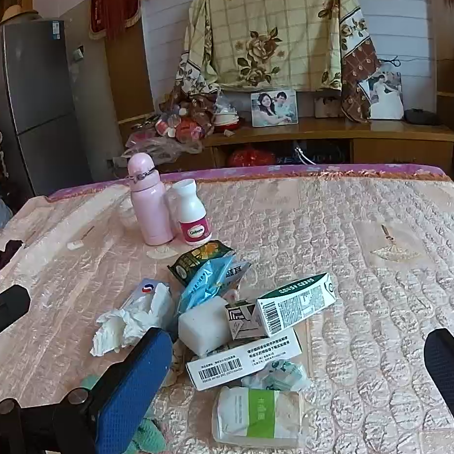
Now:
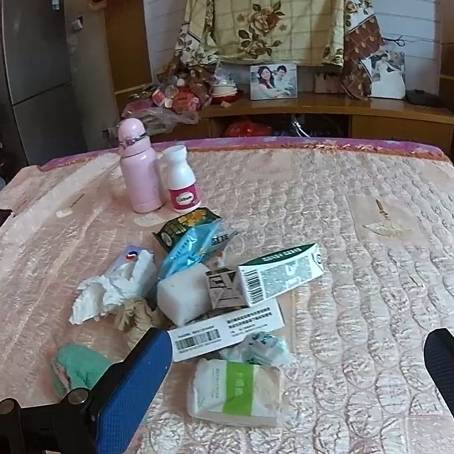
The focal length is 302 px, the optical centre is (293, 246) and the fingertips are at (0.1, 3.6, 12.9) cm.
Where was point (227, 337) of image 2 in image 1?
[248, 366]
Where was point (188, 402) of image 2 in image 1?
[213, 428]
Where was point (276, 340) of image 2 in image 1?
[295, 366]
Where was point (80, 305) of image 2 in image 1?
[101, 337]
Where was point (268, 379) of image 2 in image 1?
[288, 403]
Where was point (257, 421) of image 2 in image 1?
[279, 443]
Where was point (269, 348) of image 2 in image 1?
[288, 375]
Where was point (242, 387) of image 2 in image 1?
[264, 412]
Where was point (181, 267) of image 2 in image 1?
[199, 300]
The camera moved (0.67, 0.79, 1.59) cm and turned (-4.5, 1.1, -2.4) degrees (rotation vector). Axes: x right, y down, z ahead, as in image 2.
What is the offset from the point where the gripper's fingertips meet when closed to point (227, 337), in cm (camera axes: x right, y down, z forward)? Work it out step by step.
Match in image 1: (248, 366)
Lens distortion: small
With the camera's turn undone = (248, 366) rotated by (4.5, -1.1, 2.4) degrees = (239, 338)
Shift in x = 239 − 227 = 12 px
Pixels from centre = 239 − 293 = -54 px
Depth = (focal length × move right − pixels from centre × move ahead) ÷ shift = (302 × 0.67 − (-54) × 1.59) ÷ 12 = (202.34 − (-85.86)) ÷ 12 = 288.2 ÷ 12 = 24.0 cm
Right of the camera ≈ -5.5 cm
Down from the camera ≈ 7.7 cm
From the fingertips = (right, down, depth) − fingertips = (-5.5, 7.7, 24.0) − (0.1, 3.6, 12.9) = (-5.6, 4.1, 11.1) cm
Would closing now pinch that exact spot? no
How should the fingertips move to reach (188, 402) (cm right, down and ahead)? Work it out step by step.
Match in image 1: (213, 428)
Lens distortion: too large to triangulate
Depth ≈ 20.9 cm
Right of the camera ≈ -8.4 cm
Down from the camera ≈ 12.6 cm
From the fingertips = (right, down, depth) − fingertips = (-8.4, 12.6, 20.9) − (0.1, 3.6, 12.9) = (-8.5, 9.0, 8.0) cm
Would closing now pinch that exact spot? no
